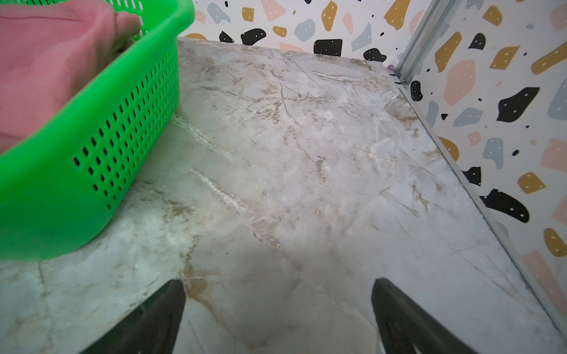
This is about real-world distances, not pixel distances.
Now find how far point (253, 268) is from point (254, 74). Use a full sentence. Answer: Point (254, 74) and point (253, 268) are 0.26 meters apart.
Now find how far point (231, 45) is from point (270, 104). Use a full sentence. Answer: Point (270, 104) and point (231, 45) are 0.17 meters apart.
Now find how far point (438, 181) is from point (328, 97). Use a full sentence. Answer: Point (328, 97) and point (438, 181) are 0.17 meters apart.
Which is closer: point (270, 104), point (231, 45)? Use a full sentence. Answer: Checking point (270, 104) against point (231, 45), the one with less depth is point (270, 104).
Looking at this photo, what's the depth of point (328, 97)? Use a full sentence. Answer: The distance from the camera to point (328, 97) comes out to 0.30 meters.
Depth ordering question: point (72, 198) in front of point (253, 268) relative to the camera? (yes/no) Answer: Yes.
